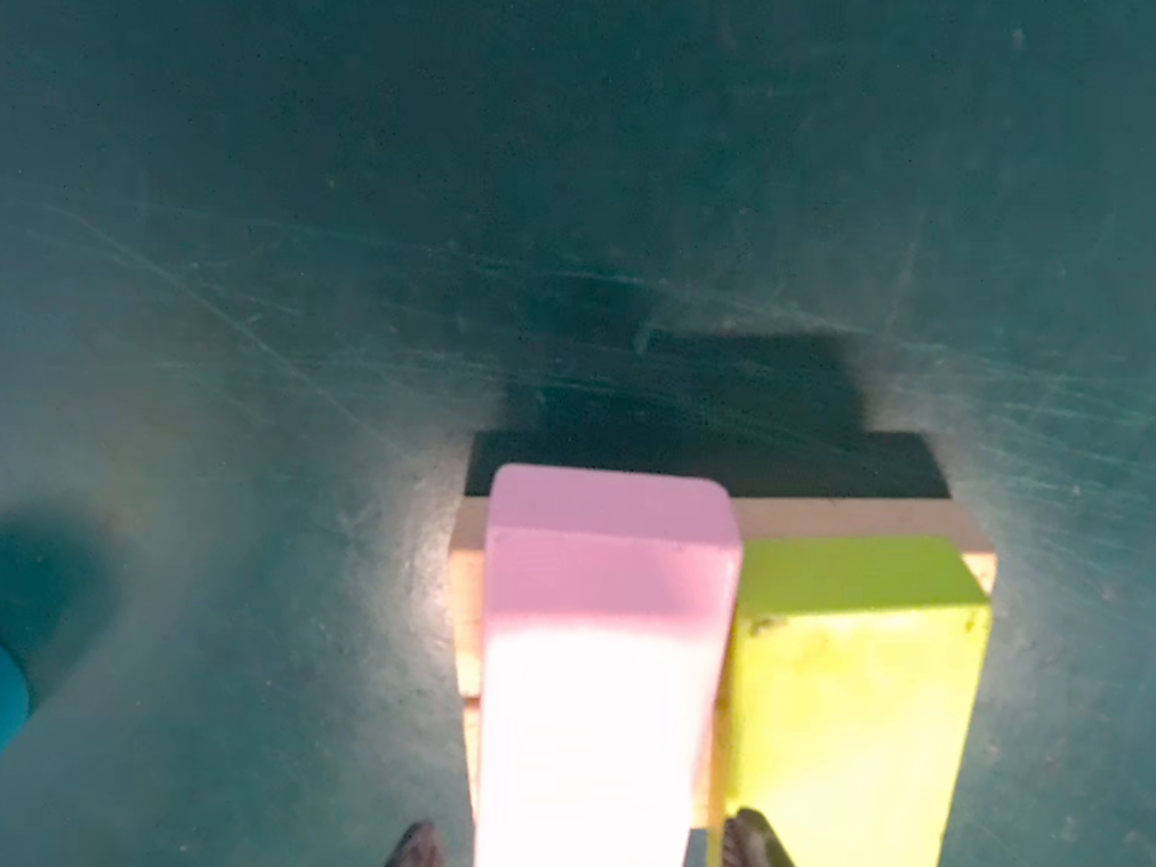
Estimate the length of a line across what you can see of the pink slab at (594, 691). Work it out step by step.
Physical size ≈ 2.8 cm
Edges: (483, 683), (712, 701)
Size in pixels = √((712 - 483)² + (701 - 683)²) = 230 px
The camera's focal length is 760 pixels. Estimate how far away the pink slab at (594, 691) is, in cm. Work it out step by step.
Distance = focal length × physical size / size in pixels = 760 × 2.8 / 230 = 9.3 cm
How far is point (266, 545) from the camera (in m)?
0.124
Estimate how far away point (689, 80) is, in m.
0.095
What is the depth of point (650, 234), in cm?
10.3
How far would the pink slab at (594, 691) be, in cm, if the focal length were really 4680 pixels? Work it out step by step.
Distance = focal length × physical size / size in pixels = 4680 × 2.8 / 230 = 57.0 cm
